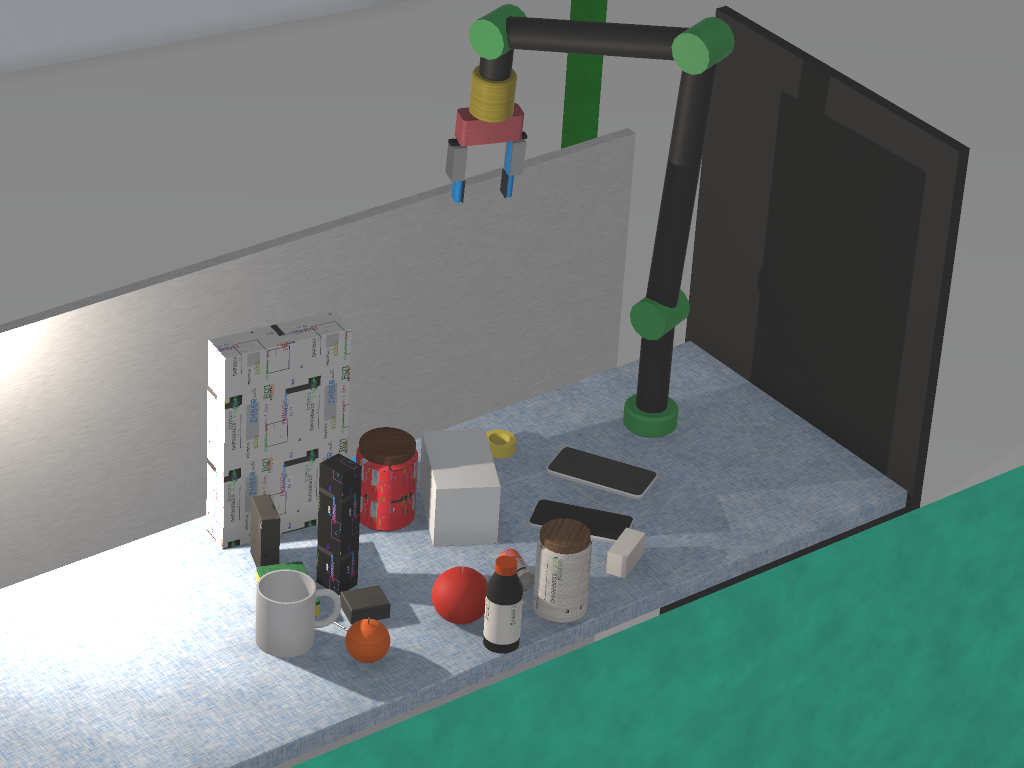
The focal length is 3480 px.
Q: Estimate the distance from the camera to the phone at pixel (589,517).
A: Roughly 5.02 m from the viewpoint.
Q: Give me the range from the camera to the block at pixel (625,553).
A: 4.89 m or so.
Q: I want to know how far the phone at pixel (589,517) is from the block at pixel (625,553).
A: Best guess: 0.14 m.
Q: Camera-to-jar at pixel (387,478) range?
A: That's 4.92 m.
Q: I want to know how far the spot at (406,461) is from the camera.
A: I'd estimate 4.92 m.
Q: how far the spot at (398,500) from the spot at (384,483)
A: approx 0.04 m
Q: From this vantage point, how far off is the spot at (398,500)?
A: Close to 4.94 m.
